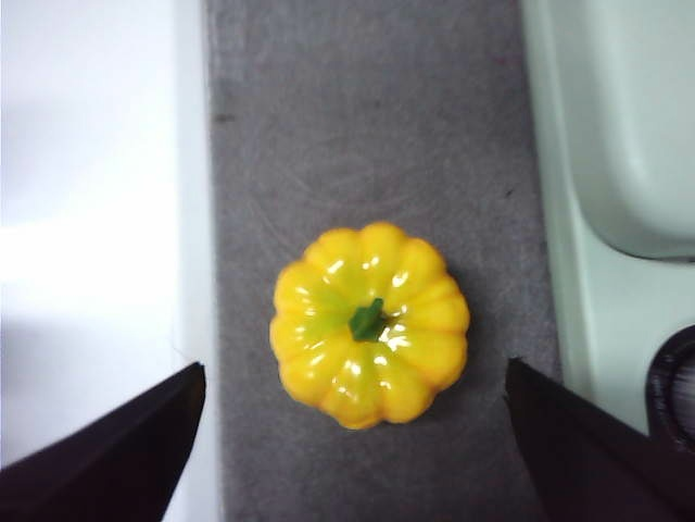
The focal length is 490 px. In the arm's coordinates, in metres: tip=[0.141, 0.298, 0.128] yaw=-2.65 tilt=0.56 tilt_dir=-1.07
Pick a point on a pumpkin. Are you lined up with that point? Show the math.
Pumpkin: at (369, 322)
Spot straight below the gripper: (357, 370)
Error right in the picture ≈ 0.003 m
Error up in the picture ≈ 0.016 m
Picture right, in the arm's axes = (cos(yaw), sin(yaw)) = (cos(-2.65), sin(-2.65)) = (-0.882, -0.472)
Picture up, in the arm's axes = (-sin(yaw), cos(yaw)) = (0.472, -0.882)
Move = error right * picture right + error up * picture up = 0.003 * (-0.882, -0.472) + 0.016 * (0.472, -0.882) = (0.005, -0.016) m
Target = tip + move = (0.141, 0.298) + (0.005, -0.016) = (0.146, 0.282) m
Distance to move = sqrt(0.005^2 + (-0.016)^2) = 0.017 m
Lined up (within 0.02 m)? 0.017 < 0.02, so yes
